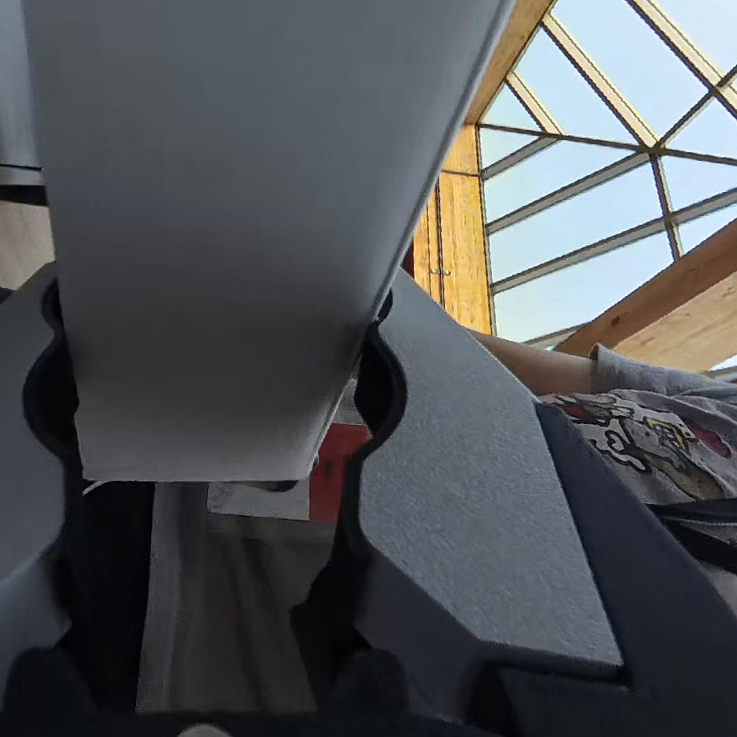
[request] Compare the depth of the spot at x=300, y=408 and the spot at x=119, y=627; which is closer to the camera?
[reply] the spot at x=300, y=408
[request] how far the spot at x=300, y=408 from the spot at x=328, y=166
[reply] roughly 0.059 meters
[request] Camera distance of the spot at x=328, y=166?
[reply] roughly 0.085 meters
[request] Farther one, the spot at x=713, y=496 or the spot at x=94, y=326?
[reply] the spot at x=713, y=496
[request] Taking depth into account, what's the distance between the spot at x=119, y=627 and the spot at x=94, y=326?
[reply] roughly 0.320 meters
